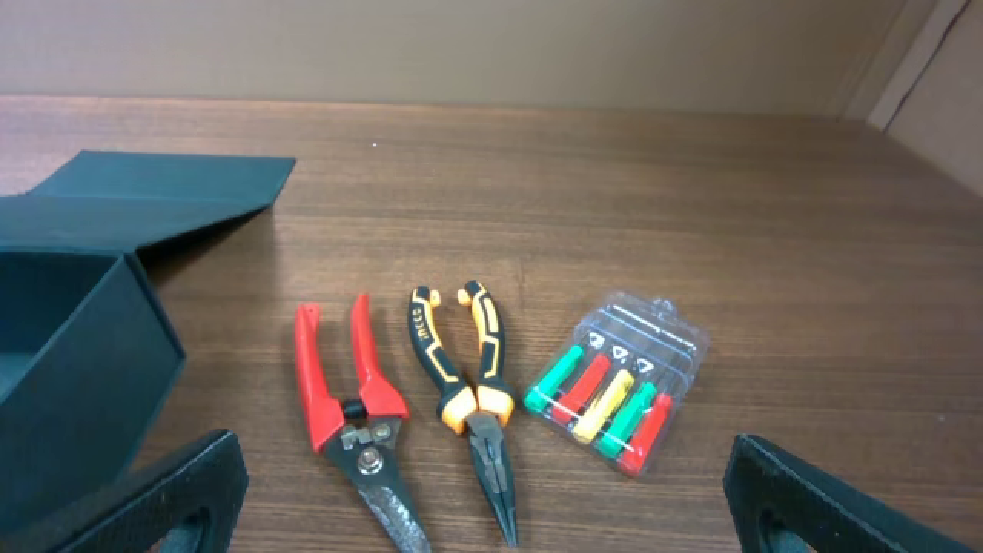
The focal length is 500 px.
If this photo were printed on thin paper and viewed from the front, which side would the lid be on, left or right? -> Left.
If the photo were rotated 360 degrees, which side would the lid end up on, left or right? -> Left.
